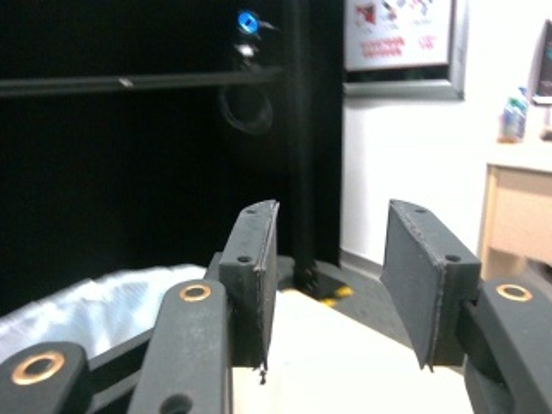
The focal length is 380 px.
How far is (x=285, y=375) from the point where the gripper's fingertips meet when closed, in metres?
0.524

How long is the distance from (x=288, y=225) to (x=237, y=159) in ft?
1.393

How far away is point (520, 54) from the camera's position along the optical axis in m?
1.324

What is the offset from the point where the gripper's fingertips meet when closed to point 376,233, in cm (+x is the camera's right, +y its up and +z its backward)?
(49.5, -12.9, -175.4)

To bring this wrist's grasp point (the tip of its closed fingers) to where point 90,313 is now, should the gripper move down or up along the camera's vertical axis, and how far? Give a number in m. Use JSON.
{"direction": "down", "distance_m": 0.074}

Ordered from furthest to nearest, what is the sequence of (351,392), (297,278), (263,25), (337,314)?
(297,278)
(263,25)
(337,314)
(351,392)

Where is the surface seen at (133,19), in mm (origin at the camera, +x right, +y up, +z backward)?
(-457, 605, -1237)

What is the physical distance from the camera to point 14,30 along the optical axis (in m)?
1.063

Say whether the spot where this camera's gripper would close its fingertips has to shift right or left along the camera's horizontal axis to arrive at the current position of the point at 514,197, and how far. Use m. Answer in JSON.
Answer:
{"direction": "right", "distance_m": 0.871}

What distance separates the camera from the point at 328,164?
1.652 metres

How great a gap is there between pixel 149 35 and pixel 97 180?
516 millimetres

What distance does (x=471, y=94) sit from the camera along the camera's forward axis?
1324 millimetres

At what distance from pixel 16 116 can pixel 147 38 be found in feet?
1.523

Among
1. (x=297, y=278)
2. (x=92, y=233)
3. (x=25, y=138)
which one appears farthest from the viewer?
(x=297, y=278)

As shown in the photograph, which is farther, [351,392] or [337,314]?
[337,314]

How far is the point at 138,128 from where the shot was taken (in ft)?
4.417

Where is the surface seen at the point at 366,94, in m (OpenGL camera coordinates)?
(0.409, 0.508, -1.662)

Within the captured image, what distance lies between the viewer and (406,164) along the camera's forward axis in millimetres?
1616

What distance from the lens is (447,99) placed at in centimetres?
138.8

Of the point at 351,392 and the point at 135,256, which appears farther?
the point at 135,256

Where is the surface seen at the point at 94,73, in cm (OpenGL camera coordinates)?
(-56.5, 41.7, -120.3)

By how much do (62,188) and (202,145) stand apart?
1.689ft

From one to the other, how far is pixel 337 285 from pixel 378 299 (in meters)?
0.224

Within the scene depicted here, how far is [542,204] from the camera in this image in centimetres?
126.2

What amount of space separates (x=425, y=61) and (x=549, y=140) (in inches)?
22.31

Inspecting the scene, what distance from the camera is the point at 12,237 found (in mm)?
1185

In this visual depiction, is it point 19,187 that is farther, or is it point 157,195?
point 157,195
